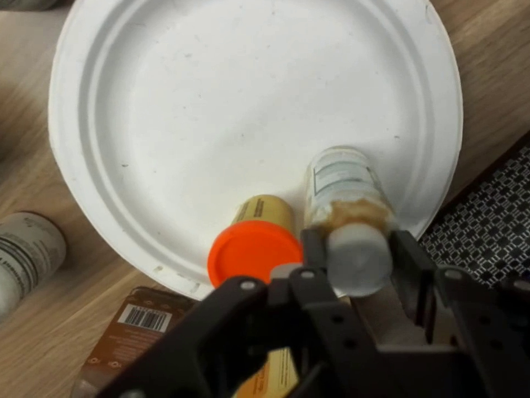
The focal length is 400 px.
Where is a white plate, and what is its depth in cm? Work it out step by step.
Pixel: (208, 89)
Opposite edges: (53, 149), (459, 149)
Size in the image = 459 − 53 = 406 px
Physical size ≈ 22.0 cm
Distance from the camera = focal length × physical size ÷ size in the image = 400 × 22.0 ÷ 406 = 21.7 cm
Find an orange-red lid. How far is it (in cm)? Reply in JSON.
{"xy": [255, 246], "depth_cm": 20.0}
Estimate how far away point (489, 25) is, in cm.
20.5
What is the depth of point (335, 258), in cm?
15.5
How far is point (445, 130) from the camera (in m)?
0.21
